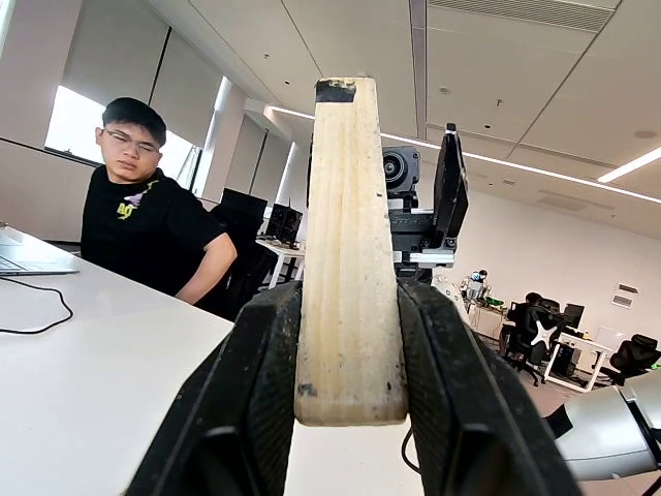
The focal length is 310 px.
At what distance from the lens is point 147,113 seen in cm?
94.6

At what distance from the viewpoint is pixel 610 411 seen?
0.24 metres

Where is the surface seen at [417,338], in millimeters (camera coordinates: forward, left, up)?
(69, -17, -15)

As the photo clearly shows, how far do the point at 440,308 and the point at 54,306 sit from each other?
0.79m

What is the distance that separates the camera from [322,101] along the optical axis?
134 millimetres

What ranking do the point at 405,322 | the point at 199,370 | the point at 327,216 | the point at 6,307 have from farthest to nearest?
the point at 6,307, the point at 327,216, the point at 405,322, the point at 199,370

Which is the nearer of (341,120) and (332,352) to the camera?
(332,352)

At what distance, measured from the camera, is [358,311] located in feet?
0.28

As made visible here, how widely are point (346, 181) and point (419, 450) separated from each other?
85 millimetres

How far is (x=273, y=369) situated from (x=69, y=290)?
2.843 ft

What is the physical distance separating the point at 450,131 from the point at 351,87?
0.09 metres

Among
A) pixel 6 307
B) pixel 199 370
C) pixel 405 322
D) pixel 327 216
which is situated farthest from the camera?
pixel 6 307

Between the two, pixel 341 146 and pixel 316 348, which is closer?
pixel 316 348

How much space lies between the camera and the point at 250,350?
6.1cm

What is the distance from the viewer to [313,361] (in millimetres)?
80

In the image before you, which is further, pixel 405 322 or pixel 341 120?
pixel 341 120

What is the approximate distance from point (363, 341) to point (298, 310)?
0.063ft

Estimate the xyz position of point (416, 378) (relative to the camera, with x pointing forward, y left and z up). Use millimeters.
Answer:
(69, -17, -24)

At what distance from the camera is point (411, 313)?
74mm

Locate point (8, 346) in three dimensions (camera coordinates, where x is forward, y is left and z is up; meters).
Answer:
(0.447, 0.481, -0.113)

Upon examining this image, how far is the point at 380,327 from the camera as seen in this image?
0.08 metres

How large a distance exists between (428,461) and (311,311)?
1.70 inches

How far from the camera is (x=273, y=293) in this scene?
0.08 m
